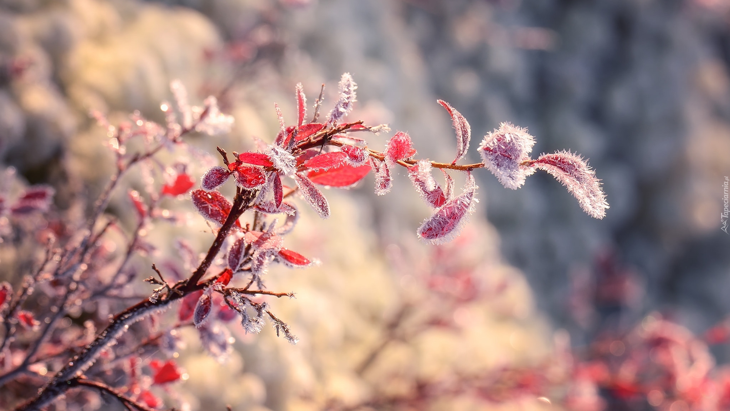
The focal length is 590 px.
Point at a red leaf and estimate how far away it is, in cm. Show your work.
Position in the image: (448, 217)
Edges: (426, 241), (476, 186)
Apparent size = sqrt((476 - 426)^2 + (241 - 186)^2) = 74 px
Actual size ≈ 1.9 cm
Depth = focal length * actual size / apparent size = 590 * 1.9 / 74 = 15.1 cm
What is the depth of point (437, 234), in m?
0.151
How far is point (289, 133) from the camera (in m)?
0.155
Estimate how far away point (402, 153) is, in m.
0.155
